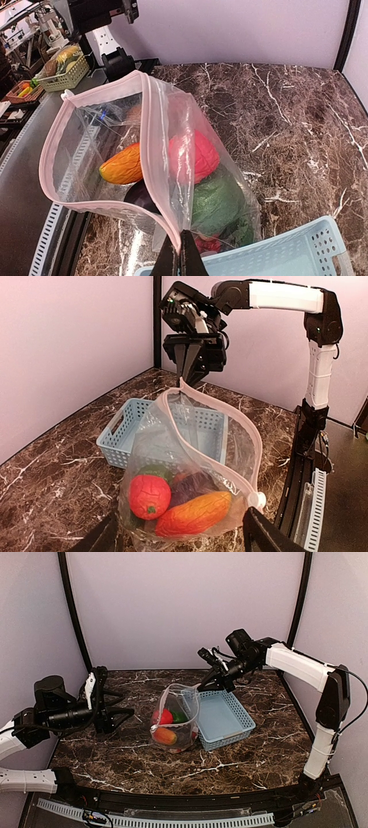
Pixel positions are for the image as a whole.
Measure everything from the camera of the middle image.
Input: gripper to the red strawberry at (149, 496): go left or go right?
[1] left [2] right
Output: [1]
Input: Along the approach direction, how far is the red strawberry at (149, 496) past the fingertips?
[1] 107 mm [2] 74 mm
Output: [1]
